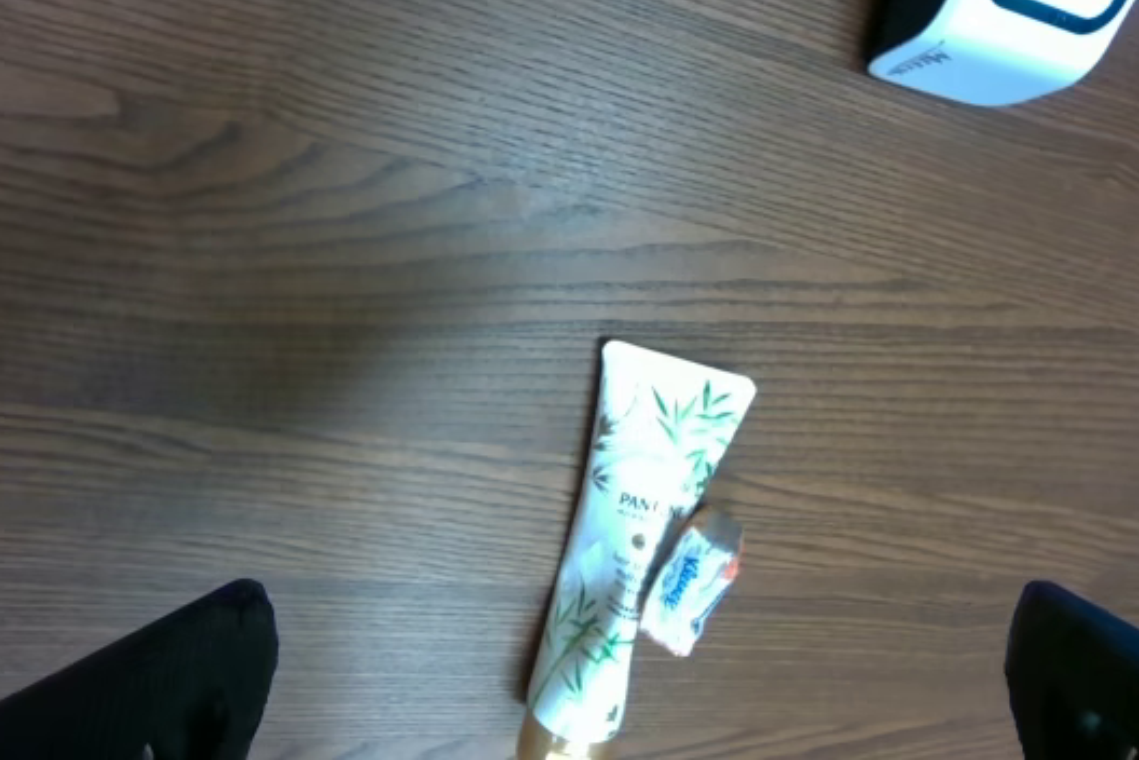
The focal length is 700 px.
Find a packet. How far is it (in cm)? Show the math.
Position in the image: (693, 581)
Edges: (657, 641), (731, 517)
Span in the image = sqrt((731 - 657)^2 + (641 - 517)^2) = 144 px
Actual span ≈ 7.0 cm
Distance from the camera = focal length * actual span / span in the image = 700 * 7.0 / 144 = 34.0 cm
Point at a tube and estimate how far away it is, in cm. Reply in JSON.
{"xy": [637, 521], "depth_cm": 31.8}
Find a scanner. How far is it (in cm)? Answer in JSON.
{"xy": [1004, 26], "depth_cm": 28.4}
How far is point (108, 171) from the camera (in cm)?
25.8
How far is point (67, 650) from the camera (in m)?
0.298
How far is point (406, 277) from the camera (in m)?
0.300
